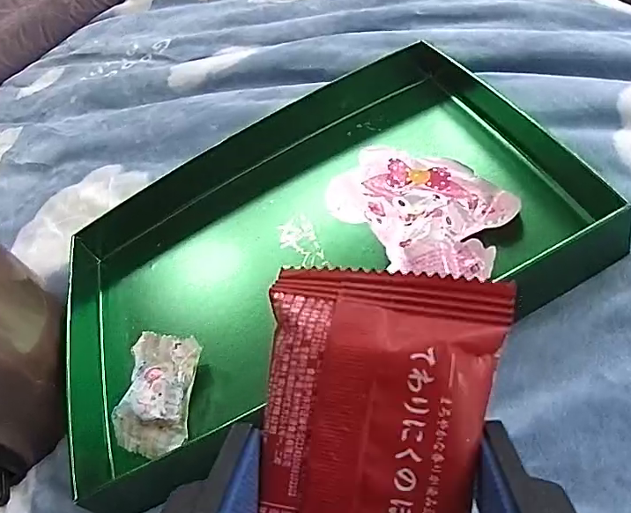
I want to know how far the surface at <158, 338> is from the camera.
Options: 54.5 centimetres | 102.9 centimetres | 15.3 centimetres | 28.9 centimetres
28.9 centimetres
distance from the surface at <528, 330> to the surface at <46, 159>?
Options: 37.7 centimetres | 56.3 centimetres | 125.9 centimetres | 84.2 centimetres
56.3 centimetres
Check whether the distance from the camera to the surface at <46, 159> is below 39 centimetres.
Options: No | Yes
No
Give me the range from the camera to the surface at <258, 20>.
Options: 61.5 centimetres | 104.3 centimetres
61.5 centimetres
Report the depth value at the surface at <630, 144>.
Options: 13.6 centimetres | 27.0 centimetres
27.0 centimetres
